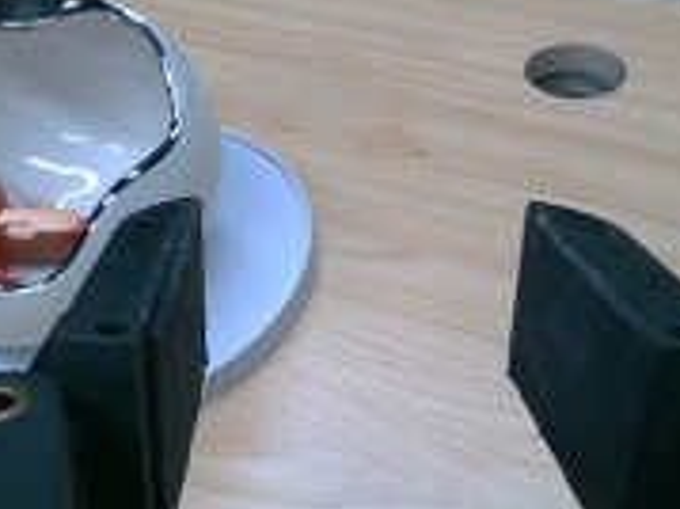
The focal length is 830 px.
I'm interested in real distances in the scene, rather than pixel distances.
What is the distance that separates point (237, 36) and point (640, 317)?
42.9cm

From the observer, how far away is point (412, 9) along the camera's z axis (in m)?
0.48

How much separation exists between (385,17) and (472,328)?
23.0 cm

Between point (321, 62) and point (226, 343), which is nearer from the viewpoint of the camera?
point (226, 343)

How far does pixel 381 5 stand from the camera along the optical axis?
0.48m

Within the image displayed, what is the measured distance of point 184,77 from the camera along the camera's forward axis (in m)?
0.28

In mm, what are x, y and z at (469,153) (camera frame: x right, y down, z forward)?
(59, -47, 386)

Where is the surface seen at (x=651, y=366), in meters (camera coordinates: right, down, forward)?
(0.028, 0.010, 0.075)

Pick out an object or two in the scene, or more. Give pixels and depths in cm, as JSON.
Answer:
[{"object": "shell", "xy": [43, 146], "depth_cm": 33.5}]

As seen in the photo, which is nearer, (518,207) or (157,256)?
(157,256)

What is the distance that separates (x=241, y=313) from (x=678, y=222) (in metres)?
0.18

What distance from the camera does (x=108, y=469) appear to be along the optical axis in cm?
7.5

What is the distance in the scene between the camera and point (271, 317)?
0.31 meters

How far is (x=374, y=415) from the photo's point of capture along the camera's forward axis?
29.2 centimetres

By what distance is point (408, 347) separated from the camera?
31.2 centimetres

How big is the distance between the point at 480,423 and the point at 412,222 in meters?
0.10

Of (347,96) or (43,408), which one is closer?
(43,408)

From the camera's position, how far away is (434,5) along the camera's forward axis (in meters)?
0.48
